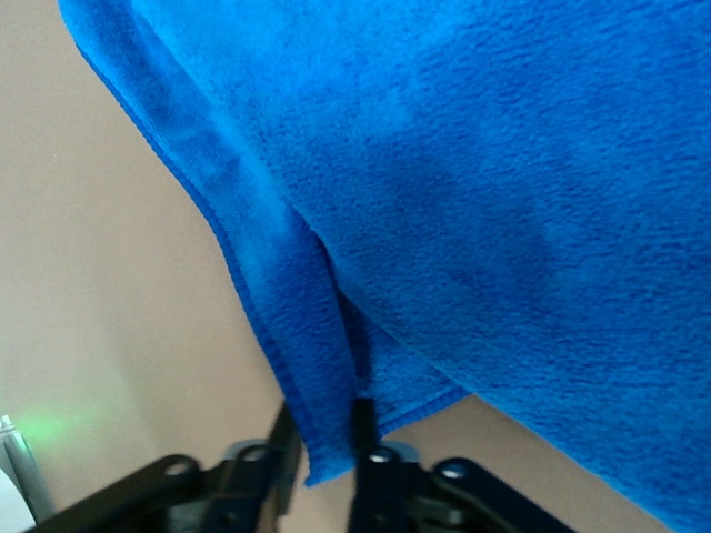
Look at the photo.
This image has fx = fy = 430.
How far does the surface at x=462, y=237 lie from the point of view of this shot? Around 12.7 cm.
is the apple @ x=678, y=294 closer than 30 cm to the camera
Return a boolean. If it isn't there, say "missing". missing
